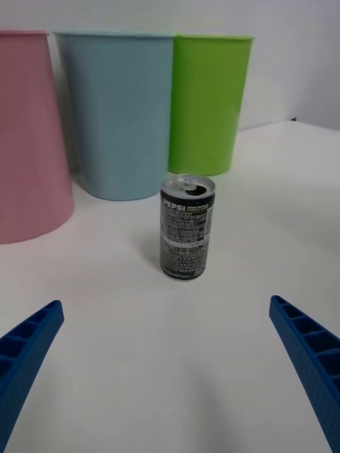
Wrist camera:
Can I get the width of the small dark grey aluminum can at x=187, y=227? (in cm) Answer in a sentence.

The width across the small dark grey aluminum can at x=187, y=227 works out to 5.0 centimetres.

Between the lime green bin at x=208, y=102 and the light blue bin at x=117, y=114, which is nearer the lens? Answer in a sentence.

Of the light blue bin at x=117, y=114 and the lime green bin at x=208, y=102, nearest the camera position is the light blue bin.

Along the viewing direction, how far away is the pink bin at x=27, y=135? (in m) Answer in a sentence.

The distance between the lens and the pink bin at x=27, y=135 is 0.301 metres.

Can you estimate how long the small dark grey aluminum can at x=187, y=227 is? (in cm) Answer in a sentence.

The actual length of the small dark grey aluminum can at x=187, y=227 is close to 11.1 centimetres.

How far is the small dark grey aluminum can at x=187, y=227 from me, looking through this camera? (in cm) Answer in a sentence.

The small dark grey aluminum can at x=187, y=227 appears at a camera distance of 26.2 centimetres.

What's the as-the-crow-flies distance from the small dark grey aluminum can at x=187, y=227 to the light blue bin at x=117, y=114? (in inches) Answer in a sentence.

The distance from the small dark grey aluminum can at x=187, y=227 to the light blue bin at x=117, y=114 is 8.0 inches.

